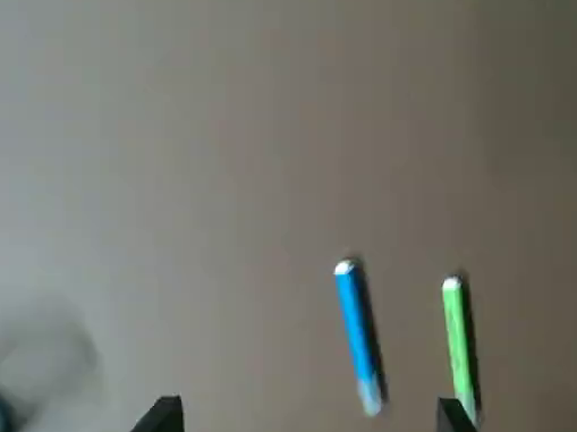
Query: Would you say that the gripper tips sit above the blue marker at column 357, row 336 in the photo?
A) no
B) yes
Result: A) no
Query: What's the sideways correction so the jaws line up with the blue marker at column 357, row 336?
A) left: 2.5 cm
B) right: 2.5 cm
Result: B) right: 2.5 cm
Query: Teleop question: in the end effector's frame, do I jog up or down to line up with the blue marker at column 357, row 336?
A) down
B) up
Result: A) down
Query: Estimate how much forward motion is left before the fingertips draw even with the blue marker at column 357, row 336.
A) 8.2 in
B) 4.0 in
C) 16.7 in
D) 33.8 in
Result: A) 8.2 in
